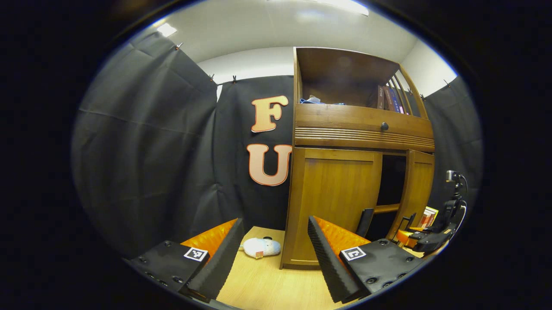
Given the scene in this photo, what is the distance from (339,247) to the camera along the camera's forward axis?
2.98 inches

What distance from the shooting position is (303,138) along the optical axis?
0.401 metres

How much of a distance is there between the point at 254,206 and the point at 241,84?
3.773 ft

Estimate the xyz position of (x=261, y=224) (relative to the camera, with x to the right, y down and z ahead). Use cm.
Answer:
(-10.9, 58.3, 93.0)

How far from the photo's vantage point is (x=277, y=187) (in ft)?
2.966

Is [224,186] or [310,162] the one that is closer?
[310,162]

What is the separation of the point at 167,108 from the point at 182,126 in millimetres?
179

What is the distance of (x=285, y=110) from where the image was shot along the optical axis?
3.051 feet

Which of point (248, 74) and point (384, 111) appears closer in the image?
point (384, 111)

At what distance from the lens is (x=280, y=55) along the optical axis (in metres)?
1.048

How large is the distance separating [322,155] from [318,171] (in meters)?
0.053

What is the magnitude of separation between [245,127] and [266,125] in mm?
166

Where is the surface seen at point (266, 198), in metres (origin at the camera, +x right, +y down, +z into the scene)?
(-0.067, 0.334, 0.920)

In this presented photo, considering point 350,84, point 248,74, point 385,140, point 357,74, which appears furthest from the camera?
point 248,74

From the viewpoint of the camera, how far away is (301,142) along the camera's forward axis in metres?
0.402

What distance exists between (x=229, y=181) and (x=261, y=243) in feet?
1.909

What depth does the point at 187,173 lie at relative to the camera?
0.742 m

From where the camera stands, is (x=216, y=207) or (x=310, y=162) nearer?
(x=310, y=162)

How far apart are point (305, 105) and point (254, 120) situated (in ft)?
2.057

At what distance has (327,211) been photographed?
1.233 ft

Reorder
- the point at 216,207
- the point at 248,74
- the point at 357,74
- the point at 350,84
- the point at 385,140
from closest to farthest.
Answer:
the point at 385,140
the point at 357,74
the point at 350,84
the point at 216,207
the point at 248,74

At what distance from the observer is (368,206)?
1.123 ft

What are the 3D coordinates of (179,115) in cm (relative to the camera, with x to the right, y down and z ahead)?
(-60.1, -29.3, 66.9)
